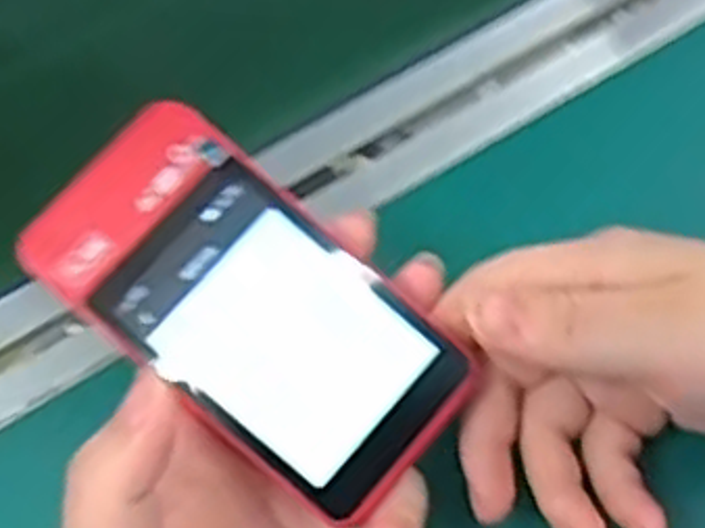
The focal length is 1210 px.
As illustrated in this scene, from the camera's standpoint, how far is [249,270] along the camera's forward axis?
1.126 feet

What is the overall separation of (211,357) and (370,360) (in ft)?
0.142

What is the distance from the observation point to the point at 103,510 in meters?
0.292

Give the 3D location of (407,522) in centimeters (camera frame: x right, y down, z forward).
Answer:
(1.5, 7.0, 32.8)

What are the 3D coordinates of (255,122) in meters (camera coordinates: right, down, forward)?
(-0.040, -0.059, 0.507)

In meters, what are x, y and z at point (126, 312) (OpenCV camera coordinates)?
(-0.061, 0.013, 0.338)

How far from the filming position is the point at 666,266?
32.0cm

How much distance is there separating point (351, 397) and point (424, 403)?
2.0 centimetres

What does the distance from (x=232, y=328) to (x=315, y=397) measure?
3.0cm

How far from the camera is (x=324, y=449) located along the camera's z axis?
335 mm

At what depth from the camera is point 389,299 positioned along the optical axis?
13.43 inches

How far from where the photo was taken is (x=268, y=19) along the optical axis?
0.519m

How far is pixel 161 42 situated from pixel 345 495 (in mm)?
259

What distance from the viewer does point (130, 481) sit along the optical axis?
29.2cm

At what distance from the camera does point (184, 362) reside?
0.337 m

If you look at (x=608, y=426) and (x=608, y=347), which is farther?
(x=608, y=426)

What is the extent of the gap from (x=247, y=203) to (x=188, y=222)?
1.7 cm

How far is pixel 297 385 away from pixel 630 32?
0.220m

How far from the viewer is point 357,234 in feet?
1.171
